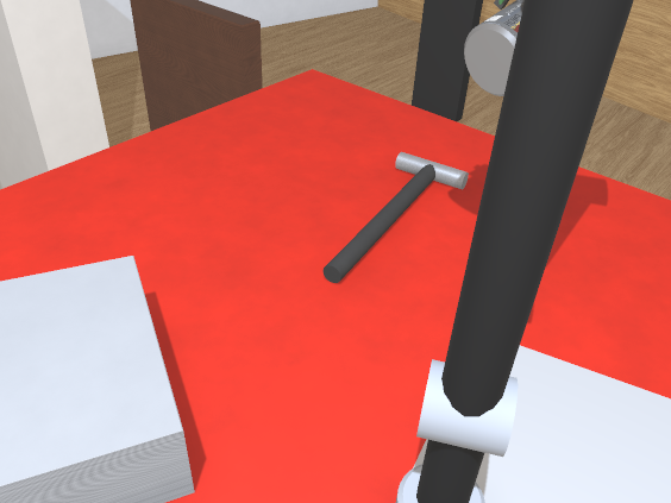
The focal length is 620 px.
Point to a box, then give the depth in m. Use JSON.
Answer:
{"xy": [76, 403], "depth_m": 0.482}

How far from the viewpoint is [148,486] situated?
0.488 m

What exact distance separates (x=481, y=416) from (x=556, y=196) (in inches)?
6.57

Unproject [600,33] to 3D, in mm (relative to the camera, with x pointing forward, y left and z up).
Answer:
(234, -101, 83)

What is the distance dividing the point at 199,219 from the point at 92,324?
305mm

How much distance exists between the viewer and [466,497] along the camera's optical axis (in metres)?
0.451

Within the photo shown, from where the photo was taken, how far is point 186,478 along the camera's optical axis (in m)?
0.501

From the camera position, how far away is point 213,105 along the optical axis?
86.71 inches

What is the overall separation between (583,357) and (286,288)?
34.3 centimetres

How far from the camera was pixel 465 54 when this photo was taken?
0.622 m

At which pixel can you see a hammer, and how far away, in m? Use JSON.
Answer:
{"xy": [393, 209], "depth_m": 0.832}

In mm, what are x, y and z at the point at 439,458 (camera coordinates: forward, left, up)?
(425, -73, -145)

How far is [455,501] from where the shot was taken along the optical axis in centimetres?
44.7

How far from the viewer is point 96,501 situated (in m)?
0.474

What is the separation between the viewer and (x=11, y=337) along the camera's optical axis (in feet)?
1.758
